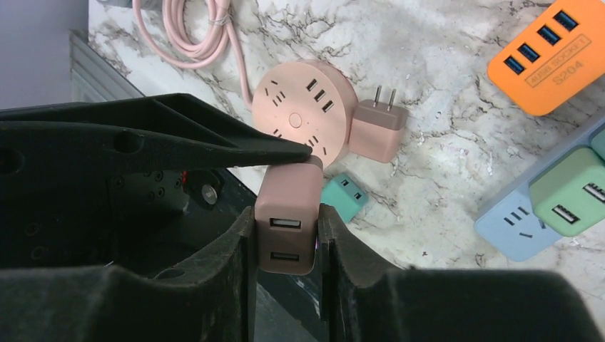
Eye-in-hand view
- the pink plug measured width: 2.5 centimetres.
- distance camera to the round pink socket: 29.1 centimetres.
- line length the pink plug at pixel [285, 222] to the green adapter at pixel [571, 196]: 15.5 centimetres.
